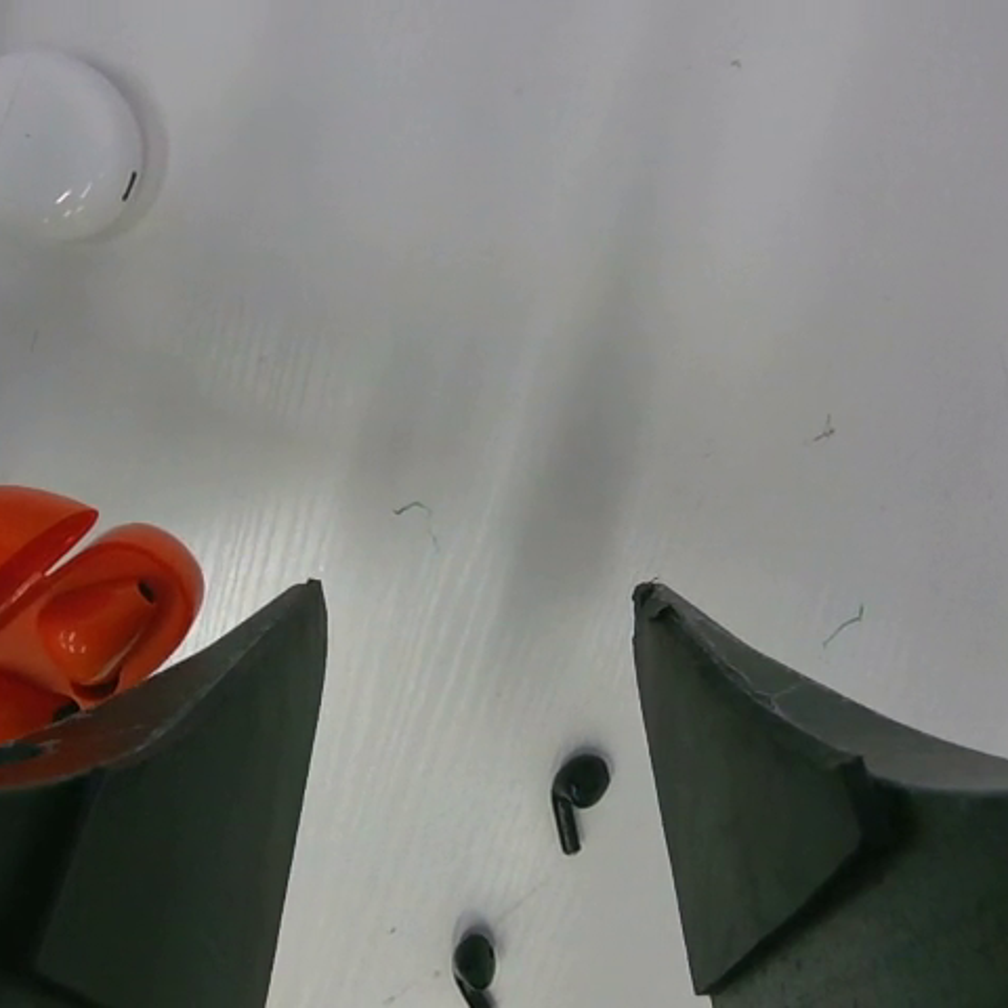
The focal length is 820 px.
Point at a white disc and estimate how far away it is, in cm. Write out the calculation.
Position in the image: (49, 145)
Edges: (9, 222), (87, 66)
Size in pixels = sqrt((87 - 9)^2 + (222 - 66)^2) = 174 px
True size: about 4.7 cm
Distance from the camera = focal length * true size / size in pixels = 820 * 4.7 / 174 = 22.1 cm
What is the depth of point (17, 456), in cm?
24.5
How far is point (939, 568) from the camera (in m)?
0.244
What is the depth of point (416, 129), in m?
0.232
